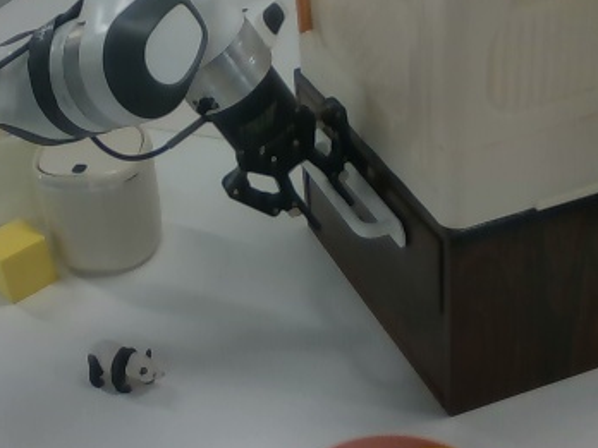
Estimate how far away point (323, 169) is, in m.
0.982
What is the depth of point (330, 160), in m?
0.993
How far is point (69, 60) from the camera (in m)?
0.803
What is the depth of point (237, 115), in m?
0.909
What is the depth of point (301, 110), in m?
0.952
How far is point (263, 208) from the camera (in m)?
0.986
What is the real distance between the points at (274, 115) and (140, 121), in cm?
15.3
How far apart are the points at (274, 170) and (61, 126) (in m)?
0.217
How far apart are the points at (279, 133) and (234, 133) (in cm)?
4.0
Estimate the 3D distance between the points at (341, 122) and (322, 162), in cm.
4.1
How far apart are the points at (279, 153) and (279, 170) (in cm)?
1.6
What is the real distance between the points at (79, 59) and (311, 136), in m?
0.263
